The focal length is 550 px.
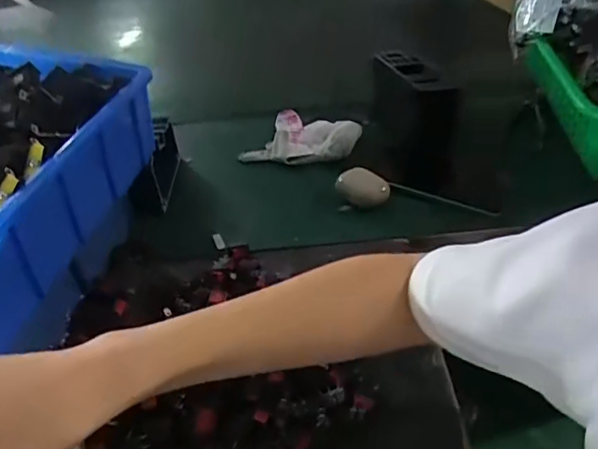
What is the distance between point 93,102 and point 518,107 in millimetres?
511

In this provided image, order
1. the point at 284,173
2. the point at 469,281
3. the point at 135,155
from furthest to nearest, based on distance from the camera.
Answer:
the point at 284,173, the point at 135,155, the point at 469,281

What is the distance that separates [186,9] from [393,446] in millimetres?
1238

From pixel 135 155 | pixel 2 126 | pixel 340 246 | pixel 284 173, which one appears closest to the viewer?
pixel 2 126

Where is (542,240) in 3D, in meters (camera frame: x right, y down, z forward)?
(0.127, 0.008, 0.287)

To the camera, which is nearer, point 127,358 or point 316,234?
point 127,358

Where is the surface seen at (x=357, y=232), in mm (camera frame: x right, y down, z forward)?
(59, 8, 558)

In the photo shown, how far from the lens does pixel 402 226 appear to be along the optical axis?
1.813ft

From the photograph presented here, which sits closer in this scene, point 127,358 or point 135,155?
point 127,358

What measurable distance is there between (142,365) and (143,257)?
0.296 meters

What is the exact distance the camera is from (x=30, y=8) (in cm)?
119.6

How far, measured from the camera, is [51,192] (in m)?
0.373

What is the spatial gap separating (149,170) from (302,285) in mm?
300

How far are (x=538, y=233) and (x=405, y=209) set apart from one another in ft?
0.907

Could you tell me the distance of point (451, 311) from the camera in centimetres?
32.7

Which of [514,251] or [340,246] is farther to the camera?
[340,246]

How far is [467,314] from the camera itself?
32.1 centimetres

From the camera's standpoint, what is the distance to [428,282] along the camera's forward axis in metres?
0.342

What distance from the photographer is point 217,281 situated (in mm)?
490

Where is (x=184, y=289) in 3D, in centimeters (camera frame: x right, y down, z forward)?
(-10.3, 5.8, 49.8)

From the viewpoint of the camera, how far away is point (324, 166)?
0.644m

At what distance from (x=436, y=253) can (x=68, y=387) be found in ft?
0.741

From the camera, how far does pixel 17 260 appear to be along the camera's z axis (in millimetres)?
352
